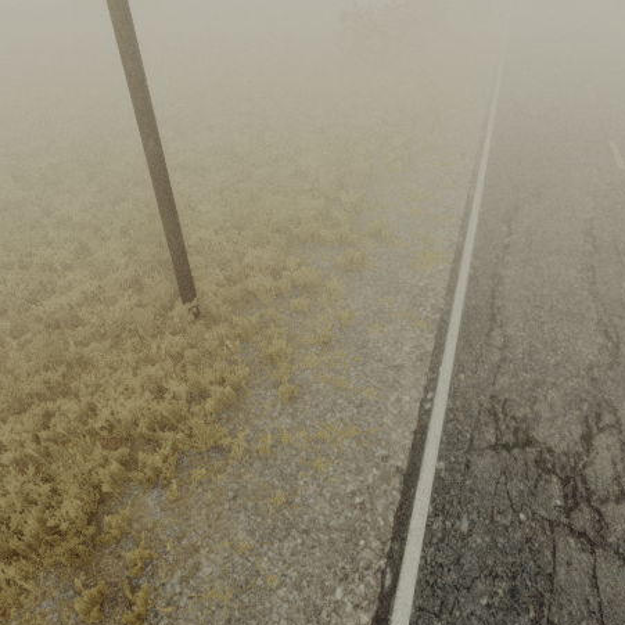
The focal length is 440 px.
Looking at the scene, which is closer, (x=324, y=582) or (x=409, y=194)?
(x=324, y=582)

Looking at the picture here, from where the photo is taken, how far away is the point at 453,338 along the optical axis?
7613 mm

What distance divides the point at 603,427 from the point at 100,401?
696 centimetres

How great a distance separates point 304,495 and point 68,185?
11032 mm

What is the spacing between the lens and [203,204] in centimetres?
1155

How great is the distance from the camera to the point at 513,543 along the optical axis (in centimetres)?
507

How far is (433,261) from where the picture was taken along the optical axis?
31.5 feet

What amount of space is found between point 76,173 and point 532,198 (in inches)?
493

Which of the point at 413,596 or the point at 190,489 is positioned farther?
the point at 190,489

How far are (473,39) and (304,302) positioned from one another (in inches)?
1097

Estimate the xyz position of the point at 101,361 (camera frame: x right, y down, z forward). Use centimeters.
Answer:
(-366, 82, 762)

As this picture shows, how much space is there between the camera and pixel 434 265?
949 cm

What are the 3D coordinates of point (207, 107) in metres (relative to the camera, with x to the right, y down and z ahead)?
(-4.44, -8.65, 18.20)

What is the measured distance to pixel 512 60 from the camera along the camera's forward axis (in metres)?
23.8

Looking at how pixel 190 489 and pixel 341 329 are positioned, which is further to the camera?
pixel 341 329

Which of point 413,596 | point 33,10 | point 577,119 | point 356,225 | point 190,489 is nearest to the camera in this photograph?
point 413,596

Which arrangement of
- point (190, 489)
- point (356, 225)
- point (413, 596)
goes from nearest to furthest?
point (413, 596) < point (190, 489) < point (356, 225)

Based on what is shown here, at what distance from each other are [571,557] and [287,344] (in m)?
4.74

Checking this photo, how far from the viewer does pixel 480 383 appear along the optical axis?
22.4 feet

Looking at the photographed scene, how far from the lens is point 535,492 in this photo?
551 centimetres

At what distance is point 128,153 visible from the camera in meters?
14.2

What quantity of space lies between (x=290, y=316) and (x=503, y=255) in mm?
4762

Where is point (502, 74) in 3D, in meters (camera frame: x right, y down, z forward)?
(9.25, -11.69, 21.55)
